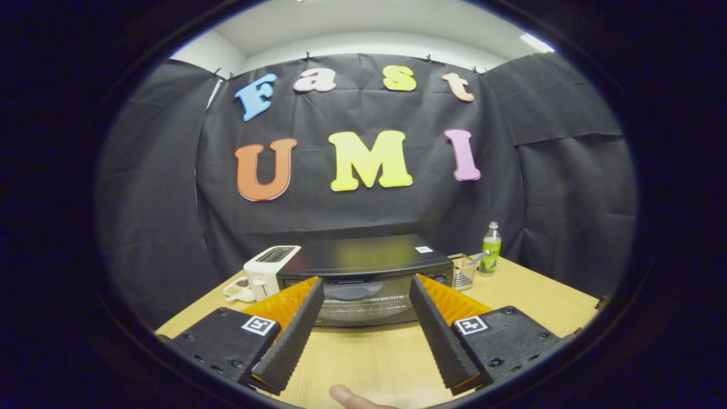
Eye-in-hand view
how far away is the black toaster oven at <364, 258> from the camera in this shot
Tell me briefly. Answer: Roughly 34.5 cm.
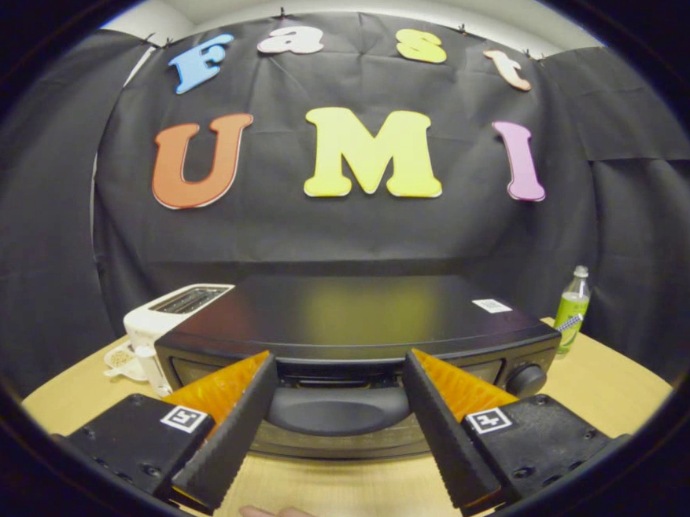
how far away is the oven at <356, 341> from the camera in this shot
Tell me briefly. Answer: Roughly 16.6 cm.
